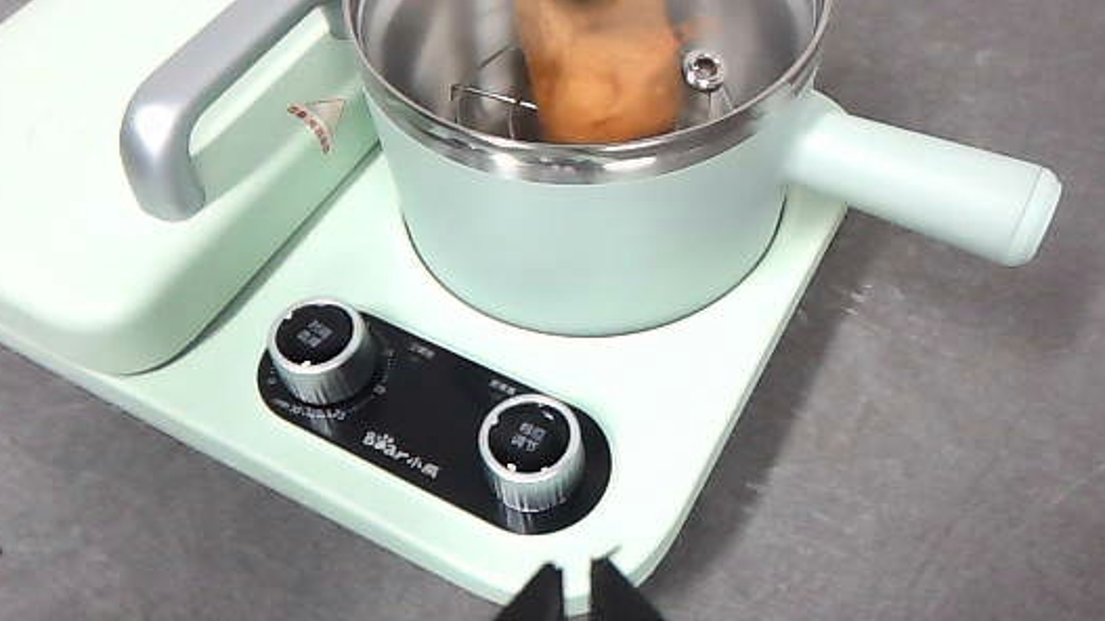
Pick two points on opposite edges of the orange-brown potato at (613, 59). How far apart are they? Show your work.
Real span ≈ 5.2 cm
Opposite edges: (527, 61), (678, 58)
Span in pixels = √((678 - 527)² + (61 - 58)²) = 151 px
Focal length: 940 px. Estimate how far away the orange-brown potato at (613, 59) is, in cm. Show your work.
Depth = focal length · real span / span in pixels = 940 · 5.2 / 151 = 32.4 cm
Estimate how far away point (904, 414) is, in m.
0.385
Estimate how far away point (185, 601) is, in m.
0.355
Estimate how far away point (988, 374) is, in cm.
39.4
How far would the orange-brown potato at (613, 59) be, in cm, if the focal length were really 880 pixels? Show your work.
Depth = focal length · real span / span in pixels = 880 · 5.2 / 151 = 30.3 cm
